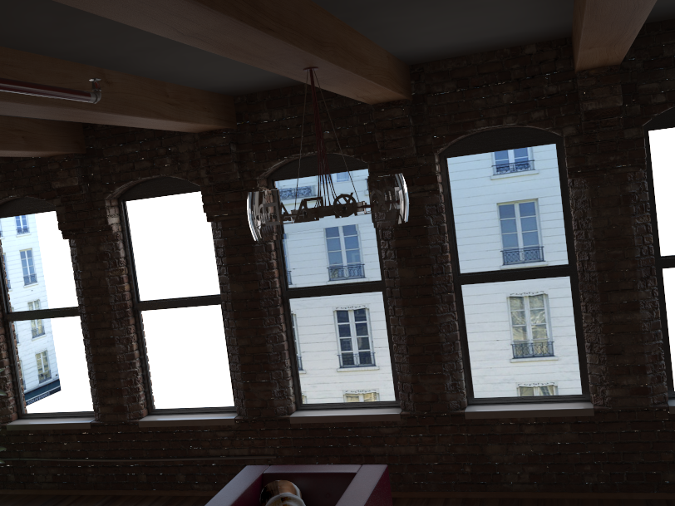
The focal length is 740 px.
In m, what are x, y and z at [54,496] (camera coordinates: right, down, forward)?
(-2.67, 2.29, 6.95)

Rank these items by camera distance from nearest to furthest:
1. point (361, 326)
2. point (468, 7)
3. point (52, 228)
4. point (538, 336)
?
1. point (468, 7)
2. point (538, 336)
3. point (361, 326)
4. point (52, 228)

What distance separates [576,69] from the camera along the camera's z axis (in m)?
4.97

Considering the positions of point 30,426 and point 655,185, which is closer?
point 655,185

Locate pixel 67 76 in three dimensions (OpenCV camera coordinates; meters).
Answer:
(-1.46, -0.95, 3.96)

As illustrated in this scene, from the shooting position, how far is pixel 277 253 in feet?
20.5

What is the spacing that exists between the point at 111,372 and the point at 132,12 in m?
4.99

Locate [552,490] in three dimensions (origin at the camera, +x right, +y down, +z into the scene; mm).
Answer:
(1633, 1807, 5645)

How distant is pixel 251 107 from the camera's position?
596 cm

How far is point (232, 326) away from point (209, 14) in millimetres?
4176

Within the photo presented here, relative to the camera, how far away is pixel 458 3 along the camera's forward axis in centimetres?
380

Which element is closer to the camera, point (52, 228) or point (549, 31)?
point (549, 31)

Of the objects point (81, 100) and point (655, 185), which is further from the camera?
point (655, 185)

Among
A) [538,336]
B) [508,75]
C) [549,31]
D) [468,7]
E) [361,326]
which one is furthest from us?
[361,326]

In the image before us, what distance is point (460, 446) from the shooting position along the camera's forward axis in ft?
19.1

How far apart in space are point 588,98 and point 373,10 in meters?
2.05

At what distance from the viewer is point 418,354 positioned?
5837 millimetres

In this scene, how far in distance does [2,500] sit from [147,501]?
157 centimetres

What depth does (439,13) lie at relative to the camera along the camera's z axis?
3.98m

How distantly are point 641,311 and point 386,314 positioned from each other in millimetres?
1920

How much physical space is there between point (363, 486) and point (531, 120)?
2822 millimetres

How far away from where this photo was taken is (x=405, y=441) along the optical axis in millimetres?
5942

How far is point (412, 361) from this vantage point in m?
5.85
